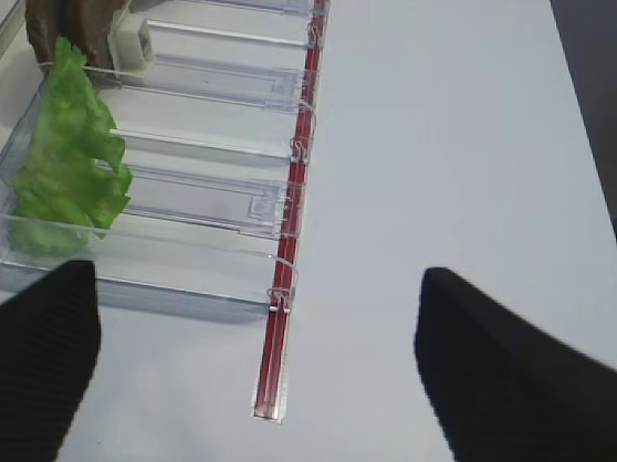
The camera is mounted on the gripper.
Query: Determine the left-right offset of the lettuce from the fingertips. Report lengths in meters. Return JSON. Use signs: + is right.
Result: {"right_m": -0.105}
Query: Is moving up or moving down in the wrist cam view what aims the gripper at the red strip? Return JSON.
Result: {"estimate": "down"}
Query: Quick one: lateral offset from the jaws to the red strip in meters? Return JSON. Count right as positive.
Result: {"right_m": 0.007}
